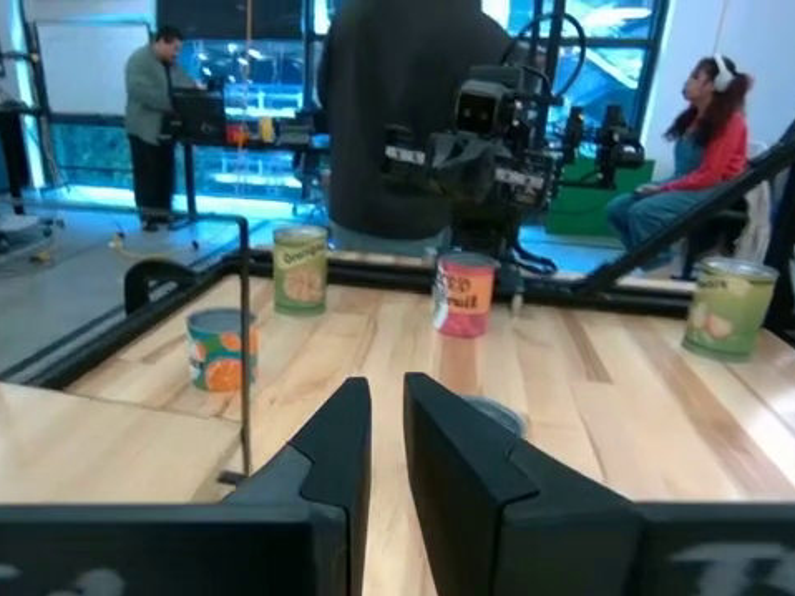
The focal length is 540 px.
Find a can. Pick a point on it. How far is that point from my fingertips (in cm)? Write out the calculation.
Where the fingertips would meet: pixel (383, 399), depth ≈ 11.0 cm
Can: pixel (736, 283), depth ≈ 54.7 cm
Ahead = object depth - fingertip depth = 54.7 - 11.0 = 43.7 cm
Right of the fingertips ≈ 40.3 cm
Down from the fingertips ≈ -4.2 cm
Straight-line distance = sqrt(ahead^2 + right^2 + down^2) = sqrt(43.7^2 + 40.3^2 + (-4.2)^2) = 59.6 cm
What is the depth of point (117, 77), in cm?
460.7
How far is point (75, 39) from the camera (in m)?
4.522
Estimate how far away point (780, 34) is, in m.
3.376
